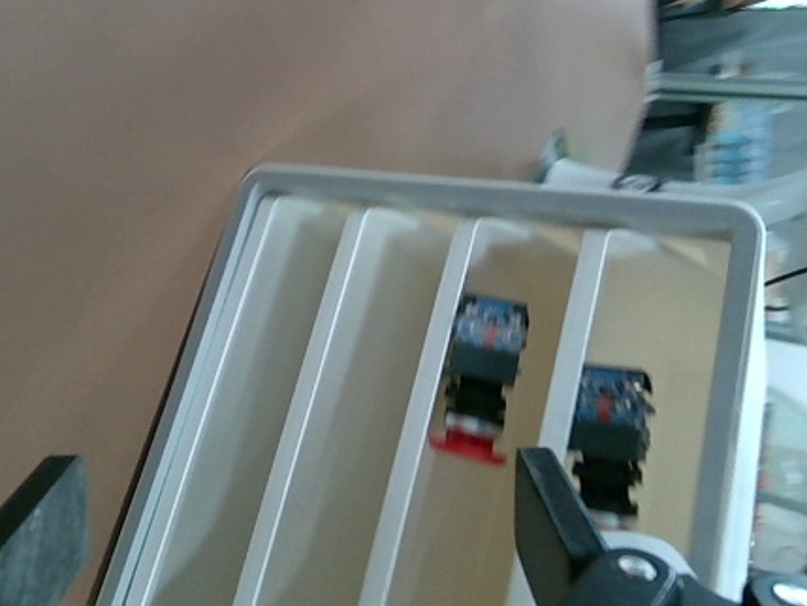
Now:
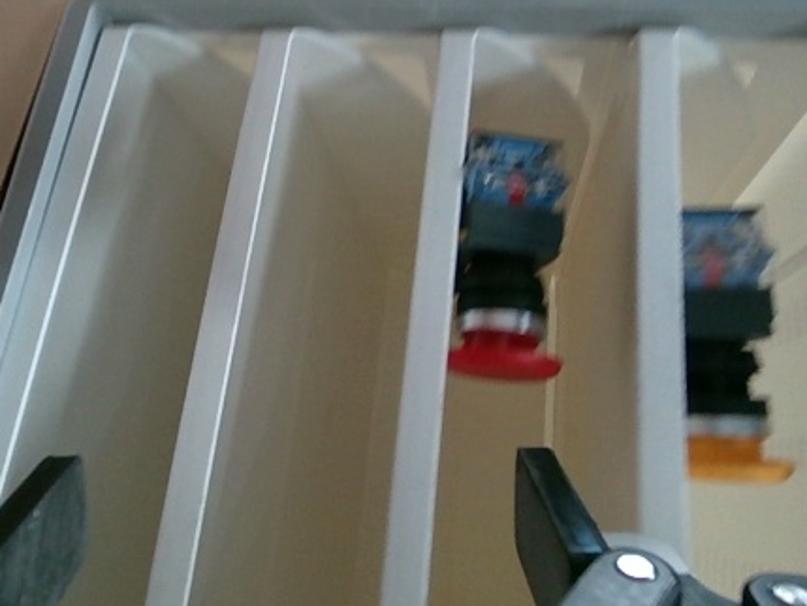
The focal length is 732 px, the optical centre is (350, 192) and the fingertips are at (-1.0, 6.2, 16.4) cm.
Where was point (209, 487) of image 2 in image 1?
[279, 521]
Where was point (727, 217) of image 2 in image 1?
[617, 373]
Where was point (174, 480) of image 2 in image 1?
[260, 515]
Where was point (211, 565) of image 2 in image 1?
[276, 575]
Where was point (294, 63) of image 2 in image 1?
[367, 234]
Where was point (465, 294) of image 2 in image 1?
[451, 402]
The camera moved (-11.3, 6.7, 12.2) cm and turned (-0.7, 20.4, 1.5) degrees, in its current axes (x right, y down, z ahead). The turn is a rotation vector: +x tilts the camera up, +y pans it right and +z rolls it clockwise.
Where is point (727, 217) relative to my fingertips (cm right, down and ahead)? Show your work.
In image 1: (617, 373)
Lens distortion: small
Without the rotation = (617, 373) rotated by (0.7, -20.4, -1.5) degrees = (349, 349)
Disparity in x = 349 - 727 = -378 px
Pixels from centre = 349 - 350 = -1 px
Depth = (focal length * move right - pixels from centre * move ahead) / disparity = (732 * (-11.3) - (-1) * 12.2) / (-378) = (-8271.6 - (-12.2)) / (-378) = -8259.4 / (-378) = 21.9 cm
Right of the camera = (x - centre x) * depth / focal length = (727 - 350) * 21.9 / 732 = 11.3 cm
Down from the camera = (y - centre y) * depth / focal length = (217 - 192) * 21.9 / 732 = 0.7 cm
From the fingertips = (right, down, depth) - fingertips = (11.3, 0.7, 21.9) - (-1.0, 6.2, 16.4) = (12.3, -5.5, 5.5) cm
If I closed now, would that point be between the fingertips? no
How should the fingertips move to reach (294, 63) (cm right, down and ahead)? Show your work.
In image 1: (367, 234)
Lens distortion: small
Without the rotation = (367, 234) rotated by (0.7, -20.4, -1.5) degrees = (98, 230)
Disparity in x = 98 - 294 = -196 px
Pixels from centre = 98 - 350 = -252 px
Depth = (focal length * move right - pixels from centre * move ahead) / disparity = (732 * (-11.3) - (-252) * 12.2) / (-196) = (-8271.6 - (-3074.4)) / (-196) = -5197.2 / (-196) = 26.5 cm
Right of the camera = (x - centre x) * depth / focal length = (294 - 350) * 26.5 / 732 = -2.0 cm
Down from the camera = (y - centre y) * depth / focal length = (63 - 192) * 26.5 / 732 = -4.7 cm
From the fingertips = (right, down, depth) - fingertips = (-2.0, -4.7, 26.5) - (-1.0, 6.2, 16.4) = (-1.0, -10.9, 10.1) cm
If I closed now, would that point be between the fingertips? no
